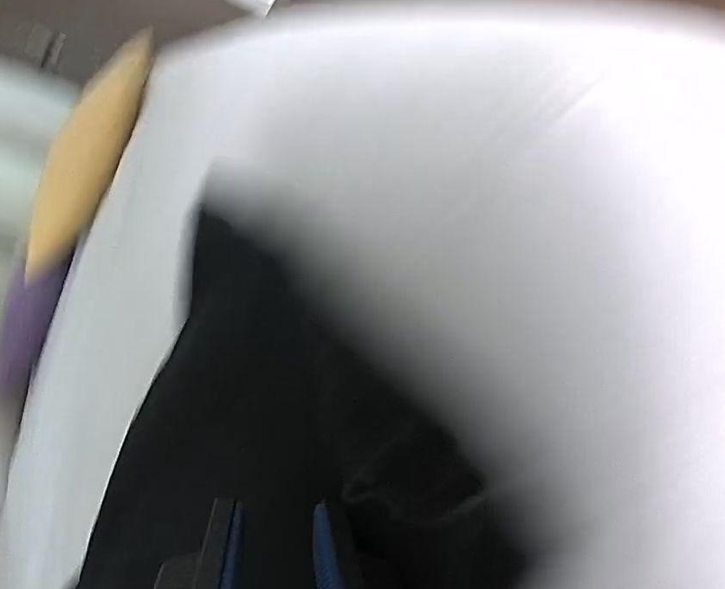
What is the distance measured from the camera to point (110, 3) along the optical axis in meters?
2.339

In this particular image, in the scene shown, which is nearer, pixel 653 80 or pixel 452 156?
pixel 653 80

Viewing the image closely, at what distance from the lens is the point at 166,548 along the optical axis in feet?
0.575

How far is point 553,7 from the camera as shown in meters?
0.139

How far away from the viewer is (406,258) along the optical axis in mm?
148

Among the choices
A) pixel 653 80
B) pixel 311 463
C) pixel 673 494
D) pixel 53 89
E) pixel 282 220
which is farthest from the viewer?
pixel 53 89

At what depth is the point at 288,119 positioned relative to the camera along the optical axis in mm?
270

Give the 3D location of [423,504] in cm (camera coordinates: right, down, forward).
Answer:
(1.4, 4.5, 11.0)

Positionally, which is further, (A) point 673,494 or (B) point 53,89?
(B) point 53,89

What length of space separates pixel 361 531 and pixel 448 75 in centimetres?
13.9

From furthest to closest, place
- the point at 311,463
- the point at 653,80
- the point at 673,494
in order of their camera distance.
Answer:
the point at 311,463 > the point at 653,80 > the point at 673,494

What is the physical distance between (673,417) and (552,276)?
1.58 inches

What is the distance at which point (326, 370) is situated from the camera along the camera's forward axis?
0.156 meters

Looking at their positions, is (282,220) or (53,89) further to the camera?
(53,89)

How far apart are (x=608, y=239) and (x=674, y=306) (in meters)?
0.021

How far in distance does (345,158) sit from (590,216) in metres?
0.116

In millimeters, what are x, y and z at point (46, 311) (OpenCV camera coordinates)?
(-735, 20, 1092)

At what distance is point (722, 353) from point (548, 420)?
0.036 meters

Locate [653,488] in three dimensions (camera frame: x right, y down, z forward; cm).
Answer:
(4.8, 2.9, 7.3)

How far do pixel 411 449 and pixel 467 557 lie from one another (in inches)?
1.19

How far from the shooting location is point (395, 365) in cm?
13.6

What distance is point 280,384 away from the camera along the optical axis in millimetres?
171

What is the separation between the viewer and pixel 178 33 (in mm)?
2596
